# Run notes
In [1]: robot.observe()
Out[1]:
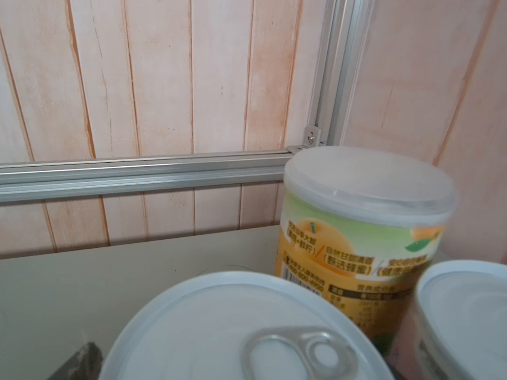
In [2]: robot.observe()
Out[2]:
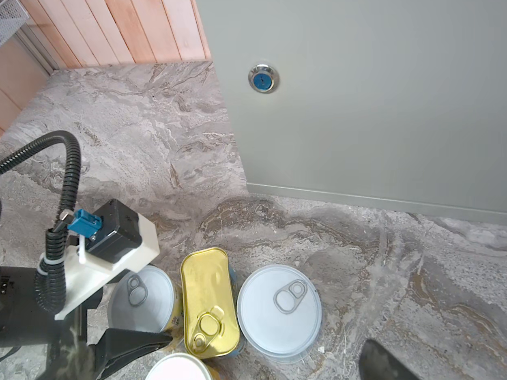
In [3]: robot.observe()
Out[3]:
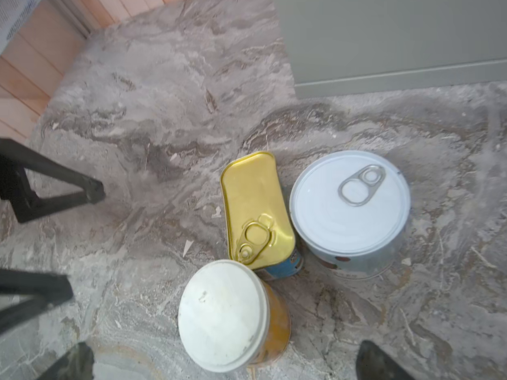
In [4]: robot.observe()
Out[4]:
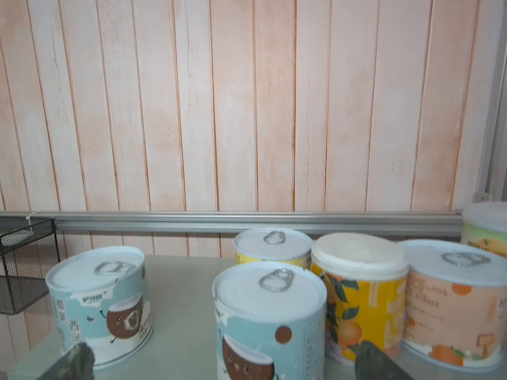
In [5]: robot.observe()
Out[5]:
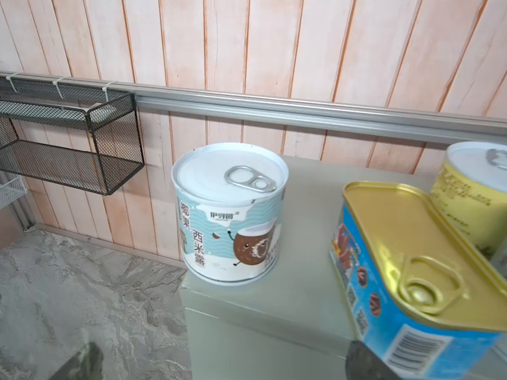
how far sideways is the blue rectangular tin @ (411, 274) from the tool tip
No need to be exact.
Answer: 90 millimetres to the right.
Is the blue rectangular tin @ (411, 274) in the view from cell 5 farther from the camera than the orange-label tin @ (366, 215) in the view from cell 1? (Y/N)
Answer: Y.
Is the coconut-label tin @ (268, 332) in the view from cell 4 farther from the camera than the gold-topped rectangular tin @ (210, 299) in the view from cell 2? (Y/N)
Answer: N.
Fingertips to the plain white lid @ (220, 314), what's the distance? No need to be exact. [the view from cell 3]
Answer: 86 millimetres.
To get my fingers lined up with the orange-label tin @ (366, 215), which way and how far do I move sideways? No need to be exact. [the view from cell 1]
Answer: 56 millimetres to the right.
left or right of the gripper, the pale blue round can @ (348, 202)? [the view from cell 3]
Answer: Right.
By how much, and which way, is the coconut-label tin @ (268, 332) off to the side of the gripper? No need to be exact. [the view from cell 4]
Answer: 27 millimetres to the right.
